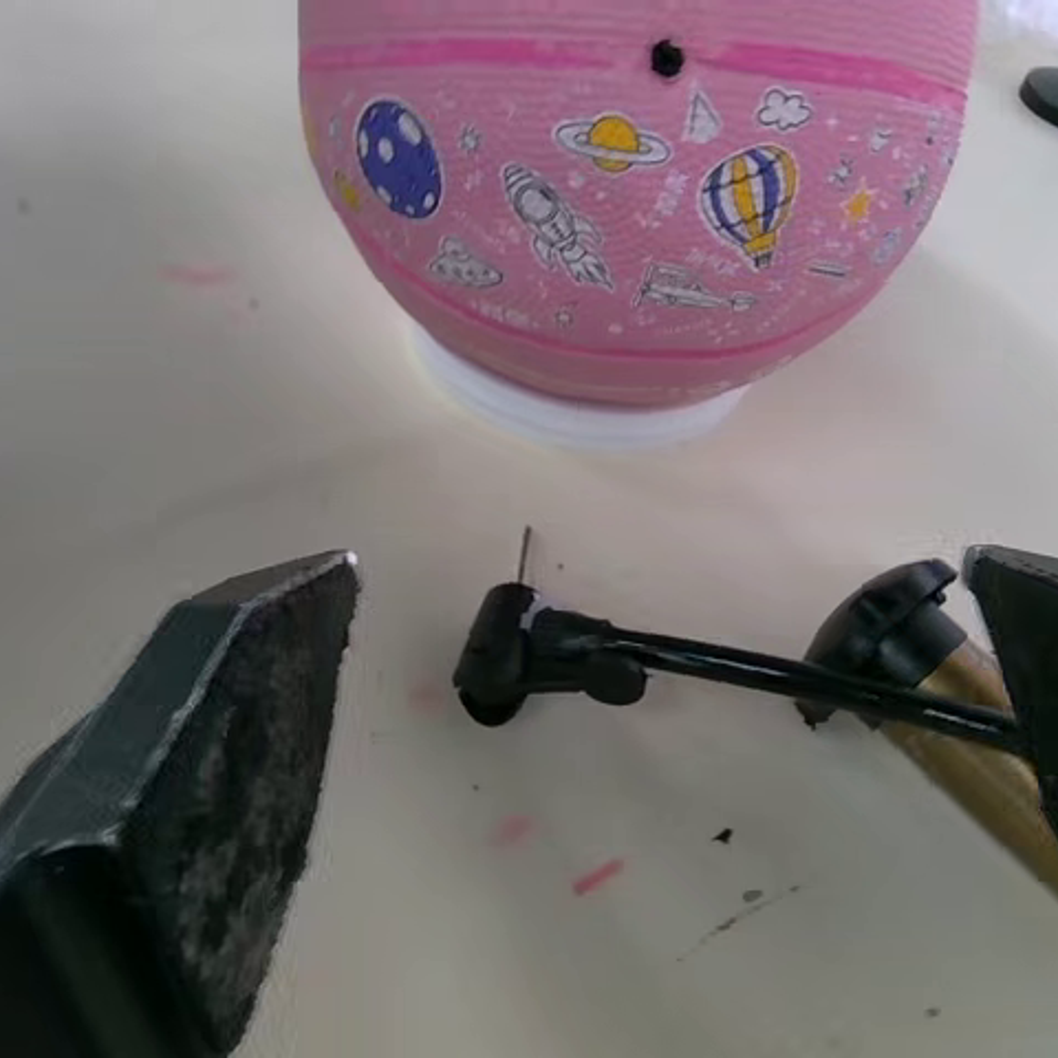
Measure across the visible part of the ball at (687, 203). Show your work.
True size ≈ 14.3 cm
Opposite edges: (333, 203), (935, 203)
Apparent size = 935 − 333 = 602 px
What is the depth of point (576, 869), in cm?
17.3
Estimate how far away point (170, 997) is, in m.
0.061
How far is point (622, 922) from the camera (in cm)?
16.8
